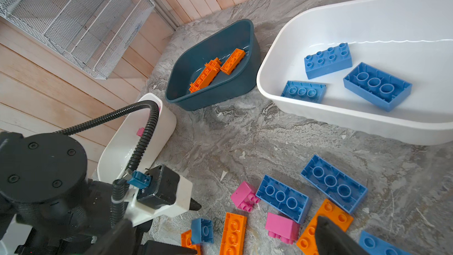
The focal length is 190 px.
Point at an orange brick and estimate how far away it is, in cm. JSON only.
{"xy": [329, 210], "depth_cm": 21.7}
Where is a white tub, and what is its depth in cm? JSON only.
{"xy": [427, 35], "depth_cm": 23.7}
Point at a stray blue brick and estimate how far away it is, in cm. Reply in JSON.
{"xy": [344, 190], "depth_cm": 21.4}
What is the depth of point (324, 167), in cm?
24.0
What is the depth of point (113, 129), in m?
0.776
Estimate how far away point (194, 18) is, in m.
0.811
